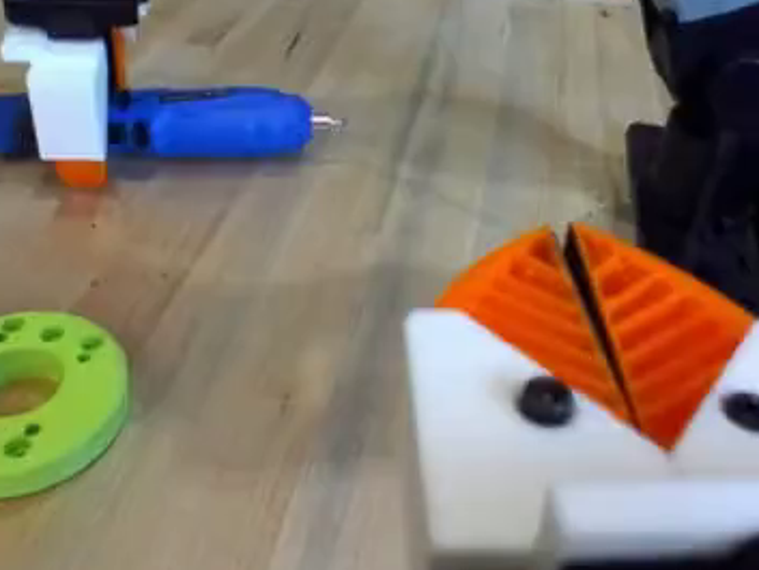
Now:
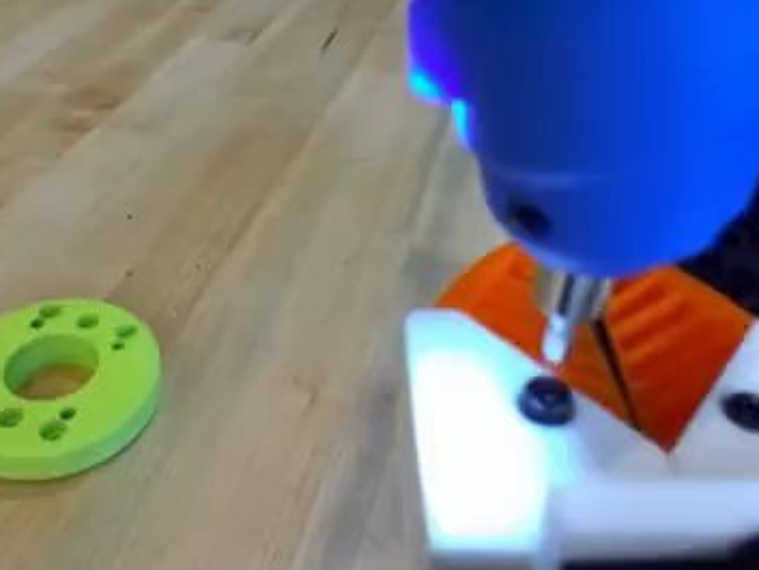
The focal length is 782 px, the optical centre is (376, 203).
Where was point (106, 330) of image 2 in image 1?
[71, 342]
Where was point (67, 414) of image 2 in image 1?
[32, 429]
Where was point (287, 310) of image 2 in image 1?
[256, 316]
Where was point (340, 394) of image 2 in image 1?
[312, 400]
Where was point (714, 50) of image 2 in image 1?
moved
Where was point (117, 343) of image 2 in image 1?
[82, 355]
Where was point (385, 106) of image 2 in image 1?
[352, 108]
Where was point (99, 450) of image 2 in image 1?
[66, 465]
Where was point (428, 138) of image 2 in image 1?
[396, 139]
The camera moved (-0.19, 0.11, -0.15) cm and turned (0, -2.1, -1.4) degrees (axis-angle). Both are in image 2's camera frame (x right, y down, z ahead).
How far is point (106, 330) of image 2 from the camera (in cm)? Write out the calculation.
Same point in image 1: (71, 342)
Lens distortion: small
Without the rotation = (71, 342) rotated by (0, 2.1, 1.4) degrees = (100, 333)
Shift in x = 100 - 106 = -6 px, too small to triangulate
Depth by eye ~ 35.2 cm
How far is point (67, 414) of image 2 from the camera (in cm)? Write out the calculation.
Same point in image 1: (32, 429)
Lens distortion: small
Without the rotation = (32, 429) rotated by (0, 2.1, 1.4) degrees = (60, 418)
Shift in x = 60 - 67 = -7 px, too small to triangulate
Depth by eye ~ 31.8 cm
